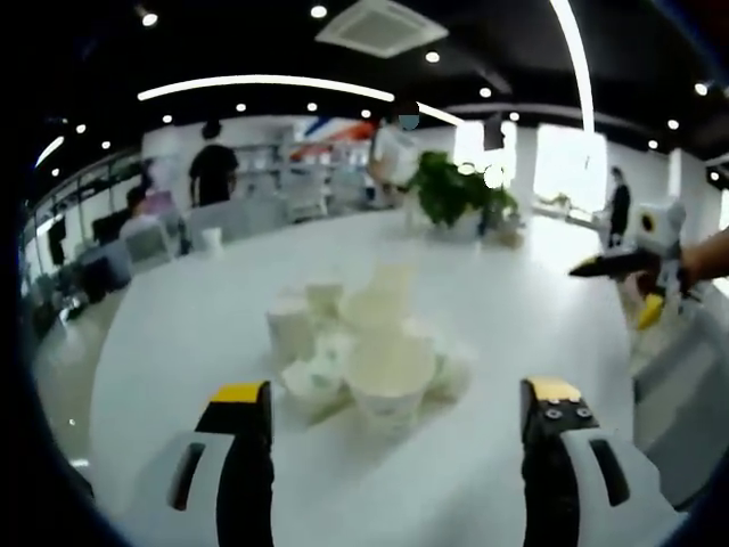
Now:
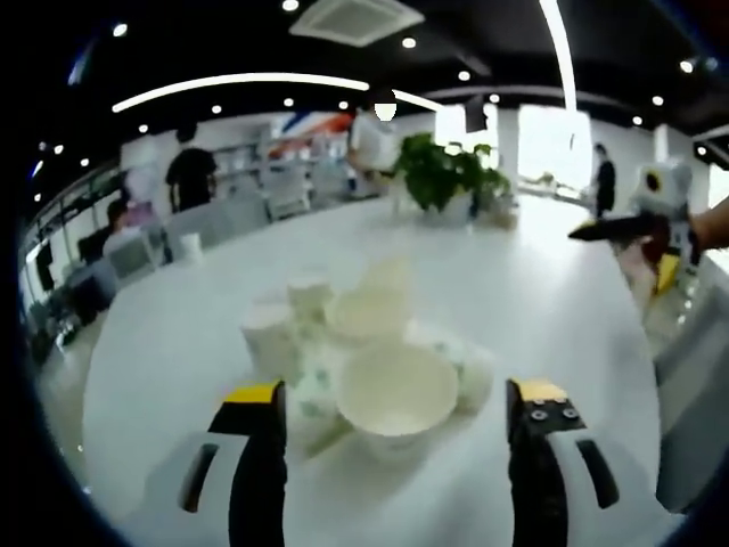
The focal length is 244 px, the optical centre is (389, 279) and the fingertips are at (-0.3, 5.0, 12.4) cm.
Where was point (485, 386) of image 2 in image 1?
[464, 378]
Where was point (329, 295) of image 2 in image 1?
[342, 293]
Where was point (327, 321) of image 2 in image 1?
[339, 313]
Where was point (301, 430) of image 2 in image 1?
[310, 399]
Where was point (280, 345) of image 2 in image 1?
[298, 330]
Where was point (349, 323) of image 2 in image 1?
[357, 314]
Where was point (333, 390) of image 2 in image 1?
[341, 366]
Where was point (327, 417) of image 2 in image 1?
[333, 389]
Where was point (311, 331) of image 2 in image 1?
[324, 322]
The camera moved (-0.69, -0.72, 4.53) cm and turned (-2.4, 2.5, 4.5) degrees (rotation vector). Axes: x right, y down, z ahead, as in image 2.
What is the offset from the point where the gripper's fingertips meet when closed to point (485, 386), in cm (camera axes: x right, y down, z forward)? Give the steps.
Match in image 1: (464, 378)
Lens distortion: too large to triangulate
Depth by eye: about 18.3 cm
Right of the camera: about 8.3 cm
Down from the camera: about 9.2 cm
Offset = (right, down, depth) - fingertips = (8.3, 9.2, 18.3) - (-0.3, 5.0, 12.4) = (8.6, 4.2, 5.9) cm
Between the fingers? no
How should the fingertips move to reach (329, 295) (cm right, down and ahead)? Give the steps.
Match in image 1: (342, 293)
Lens distortion: small
With the camera's turn undone = (342, 293) rotated by (2.4, -2.5, -4.5) degrees = (332, 287)
Disparity in y = 287 - 295 = -8 px, too small to triangulate
Depth by eye: about 26.5 cm
Right of the camera = (x - centre x) * depth / focal length = (329 - 389) * 26.5 / 244 = -6.5 cm
Down from the camera = (y - centre y) * depth / focal length = (295 - 279) * 26.5 / 244 = 1.7 cm
Offset = (right, down, depth) - fingertips = (-6.5, 1.7, 26.5) - (-0.3, 5.0, 12.4) = (-6.2, -3.3, 14.1) cm
Between the fingers? no
